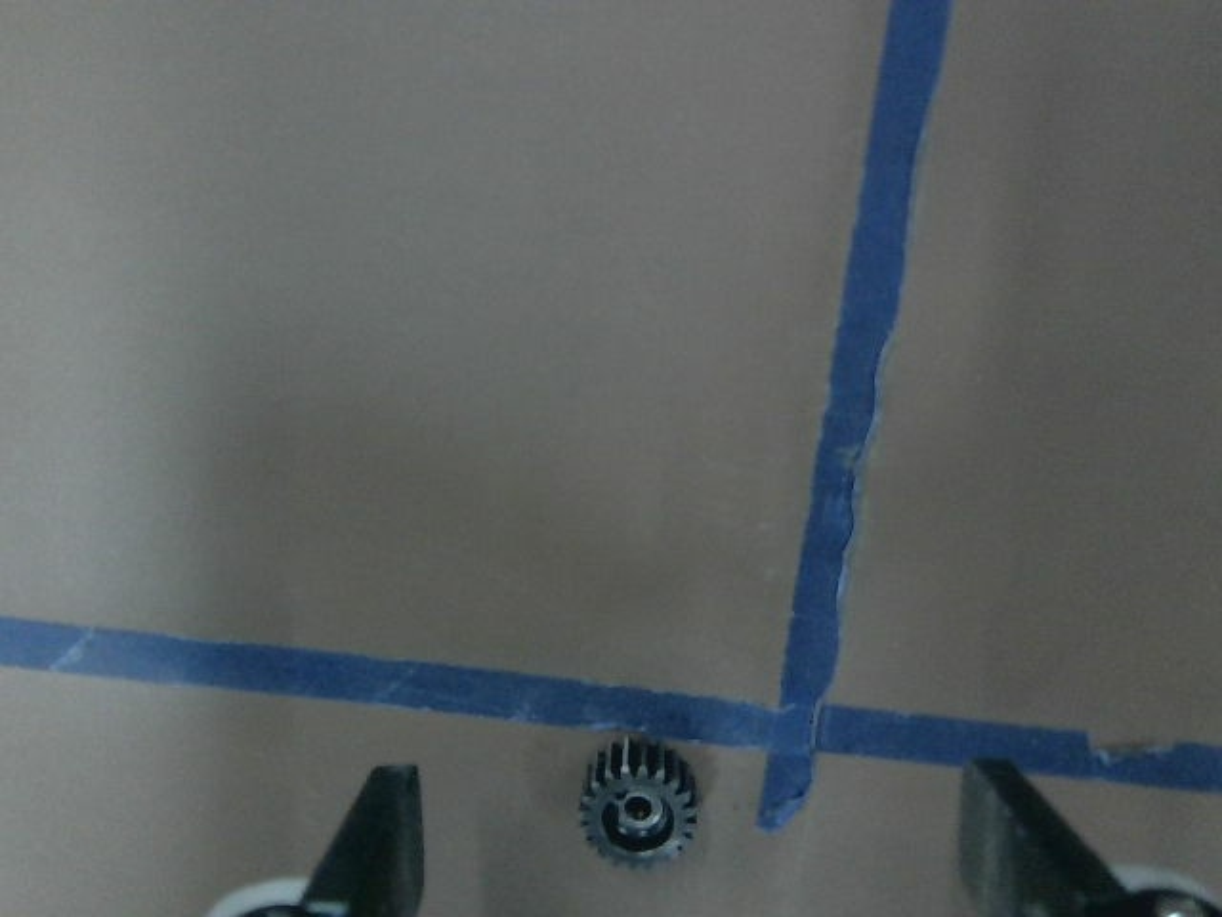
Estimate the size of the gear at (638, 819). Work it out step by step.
Real span ≈ 2.3 cm
Edge pixels: (638, 740), (638, 864)
Span in pixels = 864 - 740 = 124 px
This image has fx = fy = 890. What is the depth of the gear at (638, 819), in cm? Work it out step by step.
Distance = focal length · real span / span in pixels = 890 · 2.3 / 124 = 16.5 cm
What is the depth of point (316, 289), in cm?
15.7
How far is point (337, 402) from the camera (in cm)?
16.0
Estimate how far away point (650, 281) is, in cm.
15.5
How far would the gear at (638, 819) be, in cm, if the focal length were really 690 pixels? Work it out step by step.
Distance = focal length · real span / span in pixels = 690 · 2.3 / 124 = 12.8 cm
